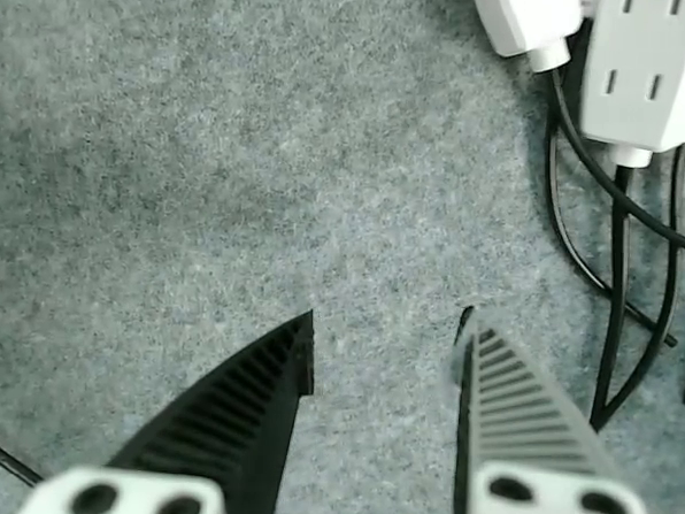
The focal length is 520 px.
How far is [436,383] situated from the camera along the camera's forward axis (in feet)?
0.651

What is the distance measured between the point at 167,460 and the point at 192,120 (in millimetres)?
126

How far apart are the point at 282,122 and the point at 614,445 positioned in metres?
0.173

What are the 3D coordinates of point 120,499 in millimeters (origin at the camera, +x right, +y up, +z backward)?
(-31, -33, -72)

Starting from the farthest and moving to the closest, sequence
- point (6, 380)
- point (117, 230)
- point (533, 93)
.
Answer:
1. point (6, 380)
2. point (117, 230)
3. point (533, 93)

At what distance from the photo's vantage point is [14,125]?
7.19 inches

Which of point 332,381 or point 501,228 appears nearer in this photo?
point 501,228

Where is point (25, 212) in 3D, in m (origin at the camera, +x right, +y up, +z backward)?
(-0.117, 0.017, -0.191)

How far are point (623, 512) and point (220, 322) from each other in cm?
15.3

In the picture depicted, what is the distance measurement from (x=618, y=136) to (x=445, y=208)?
0.056 meters

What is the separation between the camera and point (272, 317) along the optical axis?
0.196 metres

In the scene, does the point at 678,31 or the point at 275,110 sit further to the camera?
the point at 275,110

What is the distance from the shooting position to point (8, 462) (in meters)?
0.211

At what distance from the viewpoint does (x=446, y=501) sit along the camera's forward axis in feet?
0.699

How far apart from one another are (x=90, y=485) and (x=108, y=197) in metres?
0.135

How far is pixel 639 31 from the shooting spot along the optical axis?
0.136m

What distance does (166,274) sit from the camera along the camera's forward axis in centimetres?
19.4

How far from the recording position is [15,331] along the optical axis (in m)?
0.206

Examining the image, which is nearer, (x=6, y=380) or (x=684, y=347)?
(x=684, y=347)

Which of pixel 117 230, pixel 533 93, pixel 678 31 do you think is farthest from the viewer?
pixel 117 230

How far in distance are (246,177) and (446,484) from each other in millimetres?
144

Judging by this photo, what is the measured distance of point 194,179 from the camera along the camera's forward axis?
0.600 feet

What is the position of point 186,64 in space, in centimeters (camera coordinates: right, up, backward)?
(-5.2, 6.4, -17.3)
